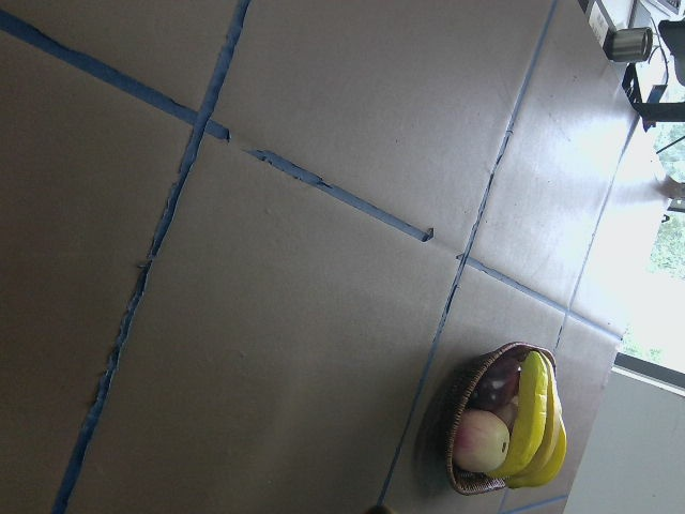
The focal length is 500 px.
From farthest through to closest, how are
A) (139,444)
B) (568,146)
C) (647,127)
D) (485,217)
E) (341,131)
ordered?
(647,127) > (568,146) > (485,217) > (341,131) > (139,444)

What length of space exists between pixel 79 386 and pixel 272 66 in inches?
10.92

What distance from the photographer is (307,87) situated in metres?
0.425

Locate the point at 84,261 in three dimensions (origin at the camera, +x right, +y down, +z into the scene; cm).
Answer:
(-17.1, 0.1, 32.9)

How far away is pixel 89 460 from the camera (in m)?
0.366

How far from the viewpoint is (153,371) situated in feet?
1.264

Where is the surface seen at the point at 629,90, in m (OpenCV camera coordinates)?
(0.504, -0.298, 0.871)

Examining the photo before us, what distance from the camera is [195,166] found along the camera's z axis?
0.368 meters

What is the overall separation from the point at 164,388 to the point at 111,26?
26.2 centimetres

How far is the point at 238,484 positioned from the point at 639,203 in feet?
3.032

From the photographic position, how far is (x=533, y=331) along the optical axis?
825 millimetres

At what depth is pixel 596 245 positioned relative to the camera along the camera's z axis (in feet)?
2.934

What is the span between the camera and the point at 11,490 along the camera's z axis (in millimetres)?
329

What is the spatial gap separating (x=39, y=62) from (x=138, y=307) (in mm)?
170

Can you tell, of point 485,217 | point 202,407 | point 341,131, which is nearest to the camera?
point 202,407

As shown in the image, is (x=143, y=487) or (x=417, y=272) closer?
(x=143, y=487)

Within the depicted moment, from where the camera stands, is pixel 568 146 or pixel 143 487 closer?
pixel 143 487

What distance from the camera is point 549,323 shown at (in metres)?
0.863

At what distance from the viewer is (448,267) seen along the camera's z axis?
25.86 inches

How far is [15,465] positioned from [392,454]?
0.440 metres

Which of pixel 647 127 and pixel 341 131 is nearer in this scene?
pixel 341 131

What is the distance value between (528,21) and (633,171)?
44.2 centimetres

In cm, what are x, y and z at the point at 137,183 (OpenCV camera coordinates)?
(-14.1, -5.2, 34.2)
